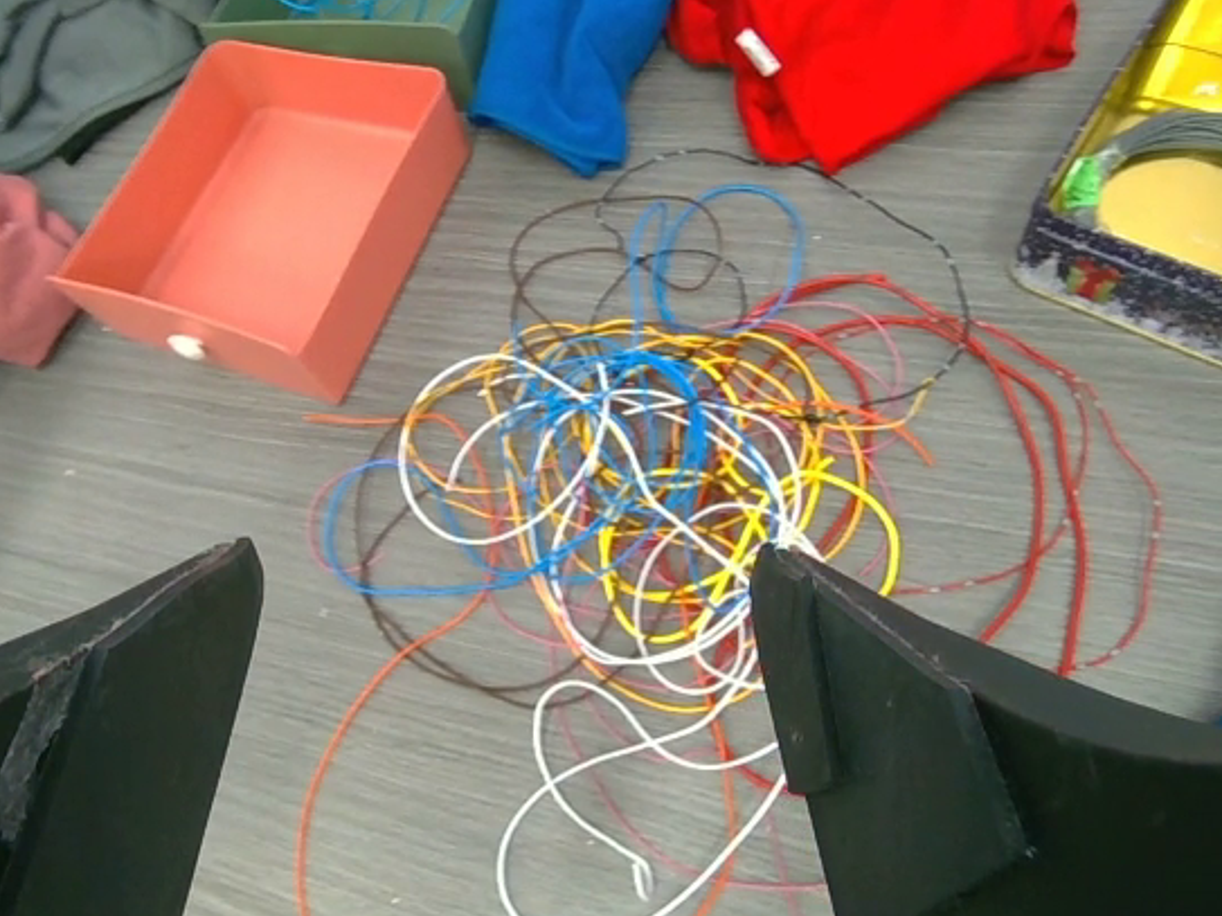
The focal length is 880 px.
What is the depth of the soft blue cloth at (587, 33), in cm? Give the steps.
True size ≈ 9.7 cm
Edge pixels: (498, 2), (649, 55)
Size in the image = √((649 − 498)² + (55 − 2)²) = 160 px
Distance = focal length × true size / size in the image = 880 × 9.7 / 160 = 53.4 cm
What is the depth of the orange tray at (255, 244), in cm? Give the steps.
True size ≈ 20.8 cm
Edge pixels: (188, 359), (343, 59)
Size in the image = √((343 − 188)² + (359 − 59)²) = 338 px
Distance = focal length × true size / size in the image = 880 × 20.8 / 338 = 54.2 cm
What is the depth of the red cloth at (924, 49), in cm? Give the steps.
True size ≈ 21.1 cm
Edge pixels: (678, 49), (1072, 49)
Size in the image = 1072 − 678 = 394 px
Distance = focal length × true size / size in the image = 880 × 21.1 / 394 = 47.1 cm
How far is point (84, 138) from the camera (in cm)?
64.8
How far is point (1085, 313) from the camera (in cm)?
42.3
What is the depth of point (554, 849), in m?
0.388
